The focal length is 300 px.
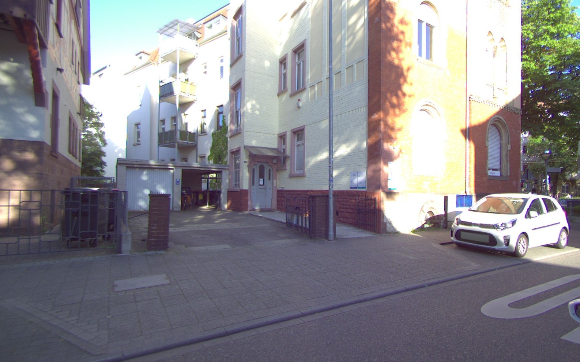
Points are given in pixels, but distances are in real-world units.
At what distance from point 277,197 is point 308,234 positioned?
7653 mm

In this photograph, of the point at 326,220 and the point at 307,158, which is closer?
the point at 326,220

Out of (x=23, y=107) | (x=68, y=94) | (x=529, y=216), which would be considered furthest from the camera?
(x=68, y=94)

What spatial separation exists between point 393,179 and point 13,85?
453 inches

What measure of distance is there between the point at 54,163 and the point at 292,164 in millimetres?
9547

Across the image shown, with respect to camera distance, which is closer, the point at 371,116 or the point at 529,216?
the point at 529,216

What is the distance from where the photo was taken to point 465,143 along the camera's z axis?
12.7 metres

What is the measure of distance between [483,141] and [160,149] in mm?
27638

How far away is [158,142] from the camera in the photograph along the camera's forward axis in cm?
2722

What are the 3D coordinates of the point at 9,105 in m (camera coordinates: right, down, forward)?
(-7.42, -1.91, 8.02)

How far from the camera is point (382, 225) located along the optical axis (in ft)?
33.0

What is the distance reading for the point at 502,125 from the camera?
46.3 feet

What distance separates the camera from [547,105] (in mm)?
17542

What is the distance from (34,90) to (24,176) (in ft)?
7.44

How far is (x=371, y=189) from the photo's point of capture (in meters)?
10.3

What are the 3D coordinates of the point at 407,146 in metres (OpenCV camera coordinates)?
(4.25, -1.18, 10.90)

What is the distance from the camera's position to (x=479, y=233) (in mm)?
7481

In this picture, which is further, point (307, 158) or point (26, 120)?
point (307, 158)

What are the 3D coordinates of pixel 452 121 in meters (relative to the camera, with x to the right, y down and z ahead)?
(6.66, -2.33, 12.37)

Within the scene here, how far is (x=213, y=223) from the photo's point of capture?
10.2m

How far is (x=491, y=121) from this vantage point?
14.1 m

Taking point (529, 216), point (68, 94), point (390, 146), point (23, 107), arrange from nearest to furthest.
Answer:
point (529, 216), point (23, 107), point (390, 146), point (68, 94)

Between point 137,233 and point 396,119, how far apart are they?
8.91 m
